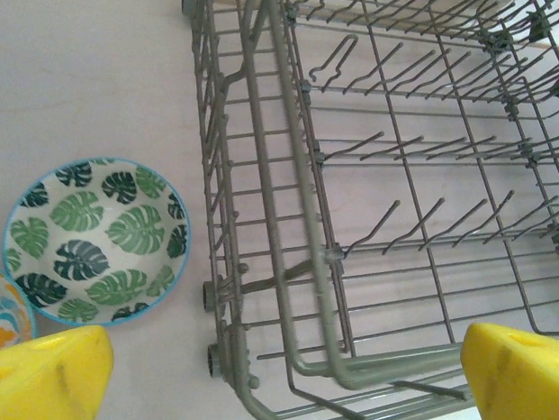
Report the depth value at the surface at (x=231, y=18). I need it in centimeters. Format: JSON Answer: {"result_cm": 43.9}
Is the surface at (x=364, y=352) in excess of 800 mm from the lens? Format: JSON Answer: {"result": false}
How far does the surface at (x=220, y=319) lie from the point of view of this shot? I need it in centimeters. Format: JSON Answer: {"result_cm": 29.6}
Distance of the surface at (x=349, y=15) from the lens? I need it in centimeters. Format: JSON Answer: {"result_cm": 49.6}
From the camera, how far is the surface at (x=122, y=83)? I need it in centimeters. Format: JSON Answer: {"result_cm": 36.8}
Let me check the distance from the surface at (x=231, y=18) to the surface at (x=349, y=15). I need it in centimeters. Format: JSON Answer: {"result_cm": 17.2}
